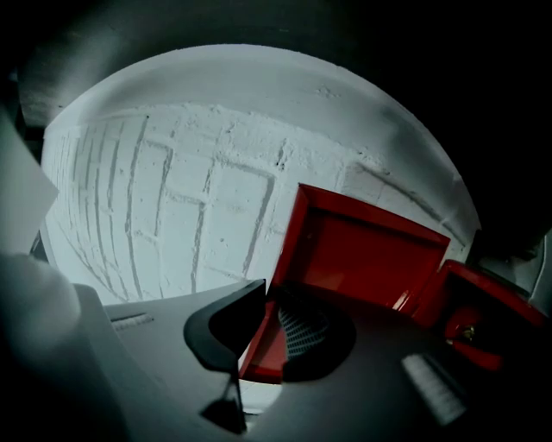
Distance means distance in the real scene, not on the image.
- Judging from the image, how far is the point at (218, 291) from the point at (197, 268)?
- 0.045 meters.
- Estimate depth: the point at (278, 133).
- 0.120 meters.
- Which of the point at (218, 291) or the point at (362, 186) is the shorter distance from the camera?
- The point at (362, 186).
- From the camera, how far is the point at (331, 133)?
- 0.113 meters.
